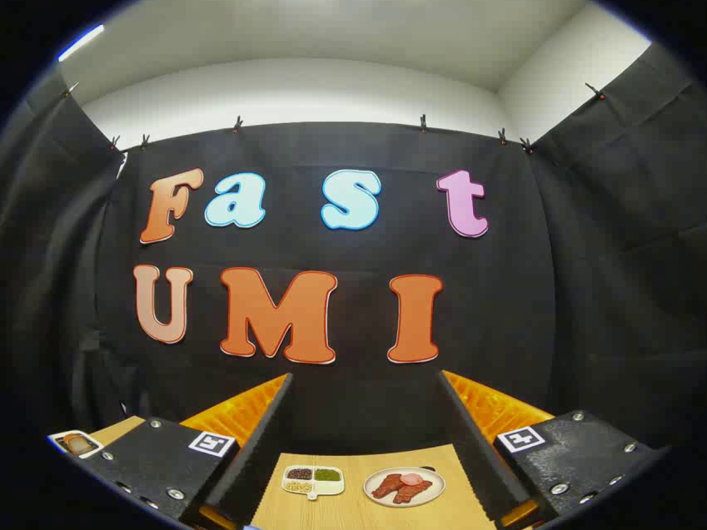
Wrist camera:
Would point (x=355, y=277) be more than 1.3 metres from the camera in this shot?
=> No.
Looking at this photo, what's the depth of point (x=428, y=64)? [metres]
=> 1.702 metres.
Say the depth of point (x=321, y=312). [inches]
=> 29.2 inches.
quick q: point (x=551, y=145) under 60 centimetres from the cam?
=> No.
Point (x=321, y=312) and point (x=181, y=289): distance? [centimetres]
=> 49.4 centimetres.
